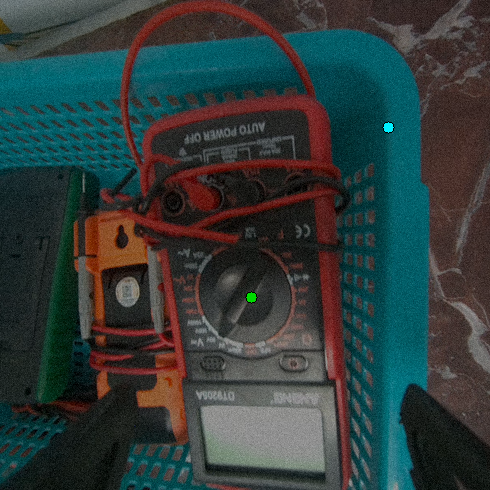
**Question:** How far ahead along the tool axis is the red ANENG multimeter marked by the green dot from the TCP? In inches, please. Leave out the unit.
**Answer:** 1.6

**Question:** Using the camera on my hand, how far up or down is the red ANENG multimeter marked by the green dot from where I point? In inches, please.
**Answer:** up 0.3

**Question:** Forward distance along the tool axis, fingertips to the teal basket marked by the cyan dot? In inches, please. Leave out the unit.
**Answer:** 2.4

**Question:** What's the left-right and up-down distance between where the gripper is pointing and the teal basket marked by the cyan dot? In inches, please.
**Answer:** right 2.0; up 3.0

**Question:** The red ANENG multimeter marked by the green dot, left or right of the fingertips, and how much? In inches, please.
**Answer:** left 0.3

